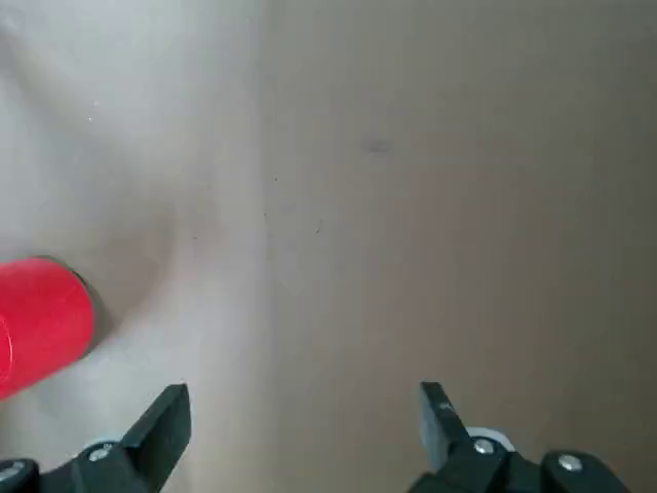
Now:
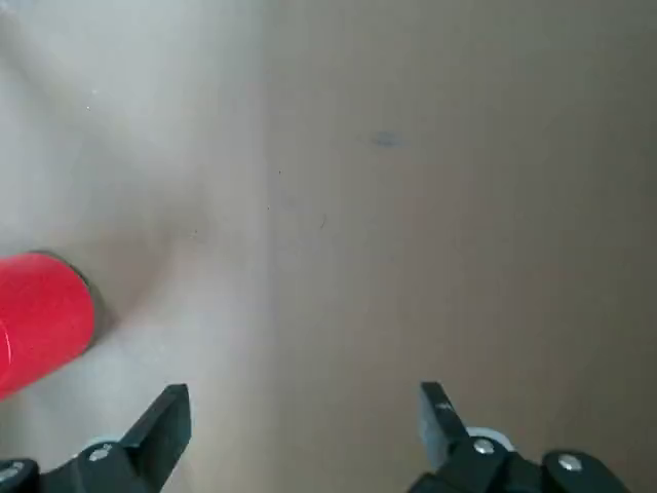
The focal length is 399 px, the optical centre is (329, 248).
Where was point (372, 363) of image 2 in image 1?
[366, 362]
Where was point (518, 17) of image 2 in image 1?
[504, 25]
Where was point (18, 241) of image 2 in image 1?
[20, 246]
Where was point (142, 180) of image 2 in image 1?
[140, 185]
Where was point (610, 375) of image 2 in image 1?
[600, 372]
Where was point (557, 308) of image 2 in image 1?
[548, 307]
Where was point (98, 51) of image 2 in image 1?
[98, 61]
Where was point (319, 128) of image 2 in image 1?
[313, 133]
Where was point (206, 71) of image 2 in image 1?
[203, 79]
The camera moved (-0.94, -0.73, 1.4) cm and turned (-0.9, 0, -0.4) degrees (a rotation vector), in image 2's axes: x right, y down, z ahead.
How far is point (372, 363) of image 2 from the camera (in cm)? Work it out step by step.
In image 1: (366, 362)
Lens distortion: small
Without the rotation = (366, 362) rotated by (0.9, 0, 0.4) degrees = (365, 356)
Shift in x = 365 - 372 = -7 px, too small to triangulate
Depth by eye ≈ 61.7 cm
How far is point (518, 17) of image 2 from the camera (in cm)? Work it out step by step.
In image 1: (504, 25)
Lens distortion: small
Without the rotation = (504, 25) rotated by (0.9, 0, 0.4) degrees = (507, 18)
Shift in x = 507 - 518 = -11 px
Pixels from centre = 507 - 329 = 178 px
Depth = (focal length × move right - pixels from centre × move ahead) / shift = (399 × (-0.94) - 178 × 1.4) / (-11) = (-375.06 - 249.2) / (-11) = -624.26 / (-11) = 56.8 cm
